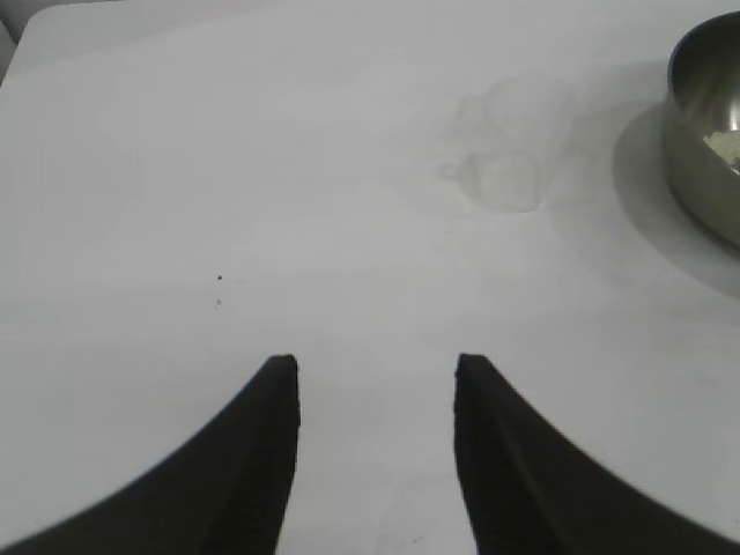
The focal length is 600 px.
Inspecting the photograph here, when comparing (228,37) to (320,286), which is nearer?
(320,286)

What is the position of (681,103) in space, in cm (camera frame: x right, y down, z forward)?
(22.8, -11.9, 45.1)

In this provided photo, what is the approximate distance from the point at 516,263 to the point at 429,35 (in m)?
0.27

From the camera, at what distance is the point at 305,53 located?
560mm

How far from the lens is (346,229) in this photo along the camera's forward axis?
0.44 metres

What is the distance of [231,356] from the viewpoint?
38.7cm

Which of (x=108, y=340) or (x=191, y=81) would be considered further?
(x=191, y=81)

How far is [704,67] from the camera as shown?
46.1 cm

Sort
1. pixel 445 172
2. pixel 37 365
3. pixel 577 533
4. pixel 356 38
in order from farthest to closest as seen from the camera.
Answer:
pixel 356 38, pixel 445 172, pixel 37 365, pixel 577 533

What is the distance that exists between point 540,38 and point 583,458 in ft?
1.82

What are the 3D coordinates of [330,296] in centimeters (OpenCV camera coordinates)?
(-3.2, 2.4, 41.1)

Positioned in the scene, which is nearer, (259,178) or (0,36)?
(259,178)

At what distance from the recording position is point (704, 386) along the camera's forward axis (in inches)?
14.29

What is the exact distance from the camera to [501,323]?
39.4cm

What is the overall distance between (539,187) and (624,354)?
0.476 ft

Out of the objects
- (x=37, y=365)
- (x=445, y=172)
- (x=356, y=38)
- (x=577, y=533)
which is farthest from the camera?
(x=356, y=38)

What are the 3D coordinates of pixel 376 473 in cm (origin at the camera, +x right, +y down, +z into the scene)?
(-0.1, 12.1, 34.3)

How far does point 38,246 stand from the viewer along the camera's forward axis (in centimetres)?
43.7

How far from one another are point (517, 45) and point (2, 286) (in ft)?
1.55

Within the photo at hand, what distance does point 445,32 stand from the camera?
1.889ft

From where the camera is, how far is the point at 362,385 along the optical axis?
0.37m

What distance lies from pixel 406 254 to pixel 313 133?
5.76 inches

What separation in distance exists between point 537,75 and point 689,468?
0.35 metres
